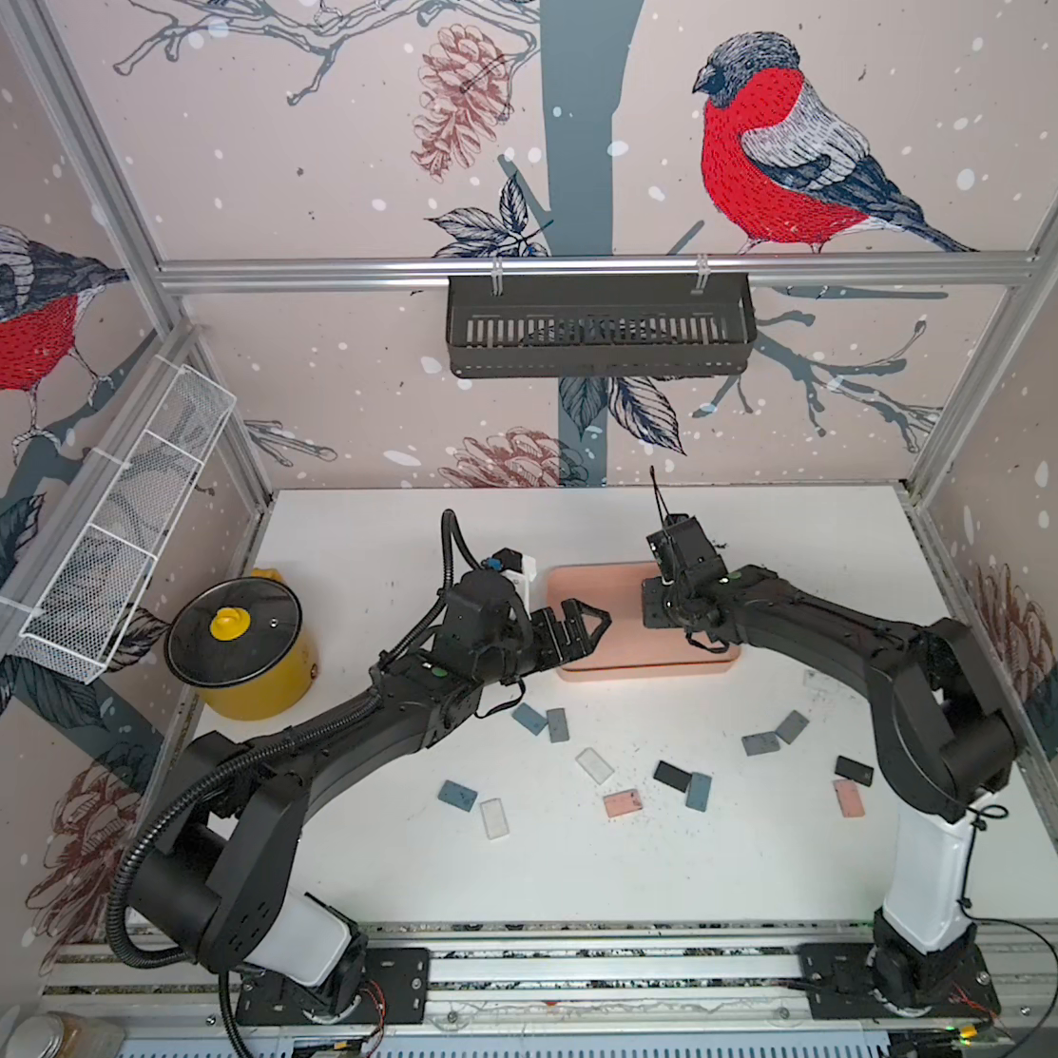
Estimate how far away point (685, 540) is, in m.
0.773
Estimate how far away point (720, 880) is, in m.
0.822
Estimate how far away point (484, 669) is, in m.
0.715
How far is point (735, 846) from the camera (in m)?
0.852
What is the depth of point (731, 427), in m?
1.184
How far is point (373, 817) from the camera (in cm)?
87.3
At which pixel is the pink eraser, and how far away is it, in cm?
(626, 801), 87.0 cm
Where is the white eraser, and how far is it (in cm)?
(600, 770), 90.1 cm
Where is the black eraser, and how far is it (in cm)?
(666, 774), 90.1 cm
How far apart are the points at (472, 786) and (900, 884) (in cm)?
49.5
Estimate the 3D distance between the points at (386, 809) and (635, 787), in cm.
32.0
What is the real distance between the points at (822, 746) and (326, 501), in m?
0.910
